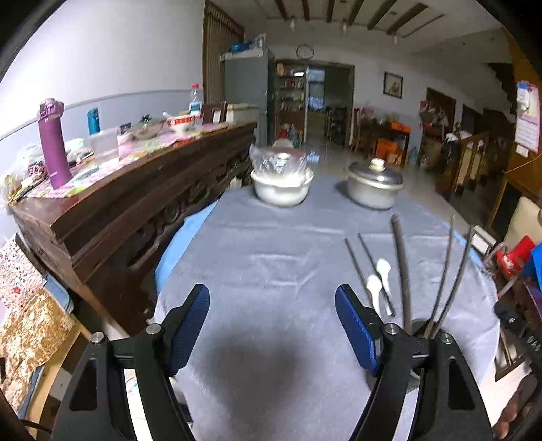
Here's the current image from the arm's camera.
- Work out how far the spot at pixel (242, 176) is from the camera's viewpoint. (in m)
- 0.966 m
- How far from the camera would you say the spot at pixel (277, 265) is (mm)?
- 398 mm
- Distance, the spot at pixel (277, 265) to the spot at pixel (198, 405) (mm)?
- 285 mm
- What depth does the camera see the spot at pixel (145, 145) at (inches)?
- 20.2 in
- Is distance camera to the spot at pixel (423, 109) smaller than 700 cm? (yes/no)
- yes
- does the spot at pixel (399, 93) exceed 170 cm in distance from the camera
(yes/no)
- yes
